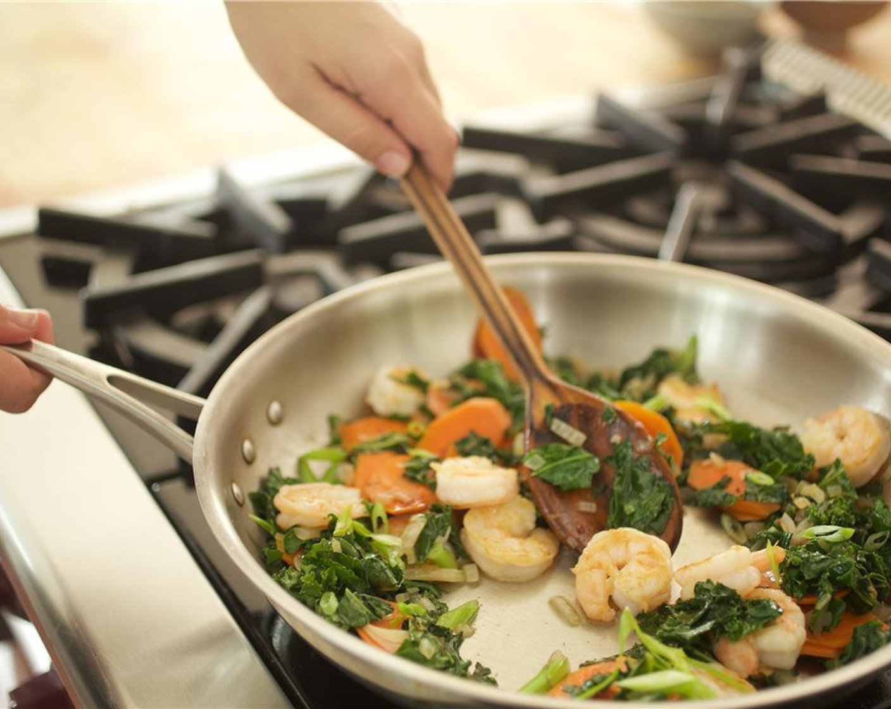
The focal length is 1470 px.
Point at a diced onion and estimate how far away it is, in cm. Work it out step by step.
Location: (434, 573)
Opposite edges: (405, 571), (466, 577)
Size in the image = sqrt((466 - 405)**2 + (577 - 571)**2) = 61 px
Real size ~ 2.4 cm
Depth = focal length * real size / size in the image = 1470 * 2.4 / 61 = 57.8 cm
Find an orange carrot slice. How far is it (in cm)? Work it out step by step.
Location: (735, 486)
Opposite edges: (694, 460), (767, 514)
Size in the image = sqrt((767 - 694)**2 + (514 - 460)**2) = 91 px
Real size ~ 3.9 cm
Depth = focal length * real size / size in the image = 1470 * 3.9 / 91 = 63.0 cm
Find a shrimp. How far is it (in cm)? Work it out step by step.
Location: (728, 570)
Opposite edges: (674, 580), (784, 558)
Size in the image = sqrt((784 - 674)**2 + (580 - 558)**2) = 112 px
Real size ~ 4.2 cm
Depth = focal length * real size / size in the image = 1470 * 4.2 / 112 = 55.1 cm
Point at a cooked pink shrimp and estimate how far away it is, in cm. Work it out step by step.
Location: (622, 573)
Opposite edges: (576, 595), (670, 551)
Size in the image = sqrt((670 - 576)**2 + (595 - 551)**2) = 104 px
Real size ~ 3.9 cm
Depth = focal length * real size / size in the image = 1470 * 3.9 / 104 = 55.1 cm
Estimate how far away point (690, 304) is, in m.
0.70
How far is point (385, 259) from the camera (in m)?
0.79
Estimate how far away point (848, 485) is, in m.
0.60
